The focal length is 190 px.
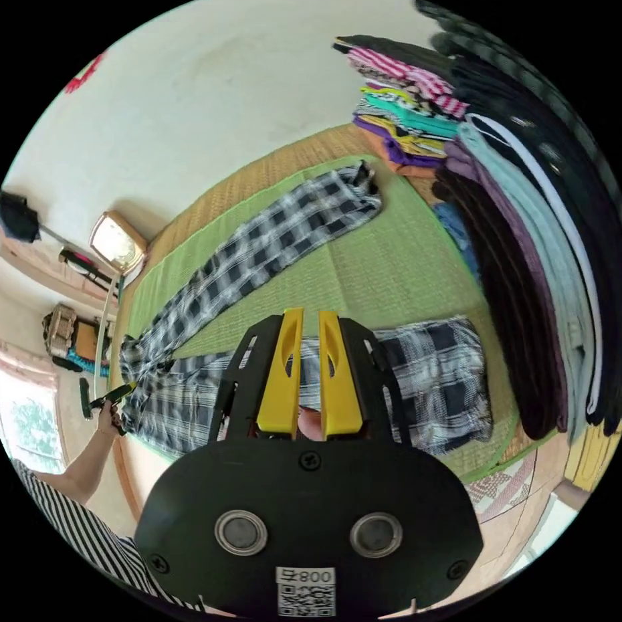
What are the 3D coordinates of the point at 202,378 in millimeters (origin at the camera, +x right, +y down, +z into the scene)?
(-188, 116, 280)

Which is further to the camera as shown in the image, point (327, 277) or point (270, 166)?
point (270, 166)

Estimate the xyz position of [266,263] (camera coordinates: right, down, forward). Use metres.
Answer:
(-0.075, -0.080, 0.305)

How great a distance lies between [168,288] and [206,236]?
183 mm

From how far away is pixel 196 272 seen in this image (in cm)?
38.1

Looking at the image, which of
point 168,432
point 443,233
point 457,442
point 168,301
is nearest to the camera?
point 457,442

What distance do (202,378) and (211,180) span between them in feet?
2.09

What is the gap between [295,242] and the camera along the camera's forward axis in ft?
0.97

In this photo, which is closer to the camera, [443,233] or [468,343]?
[468,343]

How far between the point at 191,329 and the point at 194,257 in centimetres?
20.3

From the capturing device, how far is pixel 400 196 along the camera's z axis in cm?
25.1

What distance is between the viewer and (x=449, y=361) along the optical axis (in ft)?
0.51

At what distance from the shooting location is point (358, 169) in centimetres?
27.0

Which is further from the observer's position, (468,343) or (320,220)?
(320,220)

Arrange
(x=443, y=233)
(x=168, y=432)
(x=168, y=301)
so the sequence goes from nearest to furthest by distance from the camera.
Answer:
(x=443, y=233) < (x=168, y=432) < (x=168, y=301)

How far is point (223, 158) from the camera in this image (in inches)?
17.73

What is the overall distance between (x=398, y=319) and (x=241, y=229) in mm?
355

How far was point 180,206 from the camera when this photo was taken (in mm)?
562

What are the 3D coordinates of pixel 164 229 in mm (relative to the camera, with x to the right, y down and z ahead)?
(-623, -352, 610)

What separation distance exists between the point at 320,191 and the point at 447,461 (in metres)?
0.45

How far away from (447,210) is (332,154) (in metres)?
0.33

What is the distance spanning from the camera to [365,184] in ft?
0.87

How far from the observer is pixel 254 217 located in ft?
1.19
